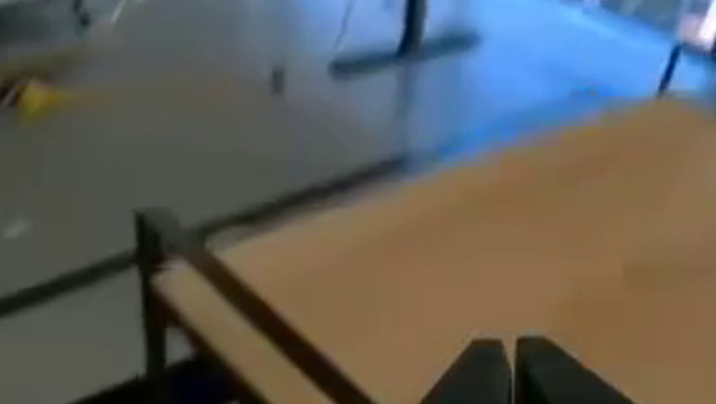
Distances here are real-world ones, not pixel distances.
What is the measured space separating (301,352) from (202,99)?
158.9 centimetres

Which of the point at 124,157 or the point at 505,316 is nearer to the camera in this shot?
the point at 505,316

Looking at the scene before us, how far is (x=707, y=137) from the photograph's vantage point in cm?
46.9

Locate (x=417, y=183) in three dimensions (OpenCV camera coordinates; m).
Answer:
(0.031, -0.009, 0.412)

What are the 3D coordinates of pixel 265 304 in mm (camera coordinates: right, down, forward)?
(-34, 39, 313)

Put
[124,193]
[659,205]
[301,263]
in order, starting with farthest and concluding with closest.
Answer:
[124,193] → [659,205] → [301,263]

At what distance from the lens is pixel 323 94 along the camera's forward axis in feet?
6.10

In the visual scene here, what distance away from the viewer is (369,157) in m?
1.64

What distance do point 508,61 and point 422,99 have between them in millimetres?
327

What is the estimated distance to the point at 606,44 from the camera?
2.21 metres

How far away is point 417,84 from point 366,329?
1.66m

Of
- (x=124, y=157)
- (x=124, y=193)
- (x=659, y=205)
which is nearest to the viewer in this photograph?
(x=659, y=205)

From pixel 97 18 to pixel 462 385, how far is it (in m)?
2.21

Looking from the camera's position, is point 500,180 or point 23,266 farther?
point 23,266

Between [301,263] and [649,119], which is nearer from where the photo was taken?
[301,263]

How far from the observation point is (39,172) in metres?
1.51

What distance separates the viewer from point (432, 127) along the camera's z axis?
1.76 metres

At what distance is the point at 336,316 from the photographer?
32.4 centimetres

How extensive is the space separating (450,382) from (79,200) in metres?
1.44

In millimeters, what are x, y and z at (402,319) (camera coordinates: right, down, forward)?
(18, 47, 324)

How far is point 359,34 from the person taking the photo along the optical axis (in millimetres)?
2169

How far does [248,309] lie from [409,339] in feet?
0.20

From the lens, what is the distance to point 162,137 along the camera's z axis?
166.4 cm
